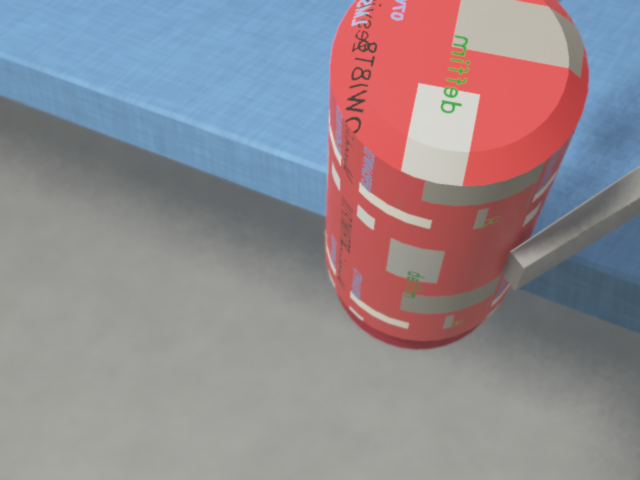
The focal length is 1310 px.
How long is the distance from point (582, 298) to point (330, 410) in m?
0.857

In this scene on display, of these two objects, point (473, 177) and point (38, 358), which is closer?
point (473, 177)

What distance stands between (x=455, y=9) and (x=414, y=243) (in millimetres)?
64

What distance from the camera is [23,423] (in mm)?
1389

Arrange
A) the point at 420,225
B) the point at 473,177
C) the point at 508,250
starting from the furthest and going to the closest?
1. the point at 508,250
2. the point at 420,225
3. the point at 473,177

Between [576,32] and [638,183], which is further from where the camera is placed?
[638,183]

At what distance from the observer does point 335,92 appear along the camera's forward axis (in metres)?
0.317

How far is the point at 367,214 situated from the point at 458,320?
7.6cm

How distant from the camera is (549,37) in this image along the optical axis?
31.7 cm

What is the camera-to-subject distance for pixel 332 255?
1.342 ft

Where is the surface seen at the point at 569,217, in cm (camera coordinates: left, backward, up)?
(-7.1, -37.0, 0.6)

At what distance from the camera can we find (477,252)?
352 millimetres

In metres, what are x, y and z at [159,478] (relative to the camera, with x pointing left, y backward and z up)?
(0.163, -1.327, -0.242)

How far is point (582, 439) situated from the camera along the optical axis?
134.8 cm

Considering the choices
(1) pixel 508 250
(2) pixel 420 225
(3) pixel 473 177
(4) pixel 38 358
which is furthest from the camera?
(4) pixel 38 358

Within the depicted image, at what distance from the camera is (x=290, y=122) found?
621mm

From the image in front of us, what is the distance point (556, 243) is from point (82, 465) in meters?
1.050

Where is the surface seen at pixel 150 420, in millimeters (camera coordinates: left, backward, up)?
(180, -1387, -192)

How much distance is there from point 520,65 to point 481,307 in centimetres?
11.2

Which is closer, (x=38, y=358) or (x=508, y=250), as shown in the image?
(x=508, y=250)

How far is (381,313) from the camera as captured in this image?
408 mm

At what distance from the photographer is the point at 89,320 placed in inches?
59.29

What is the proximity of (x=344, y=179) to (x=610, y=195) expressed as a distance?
0.268 ft
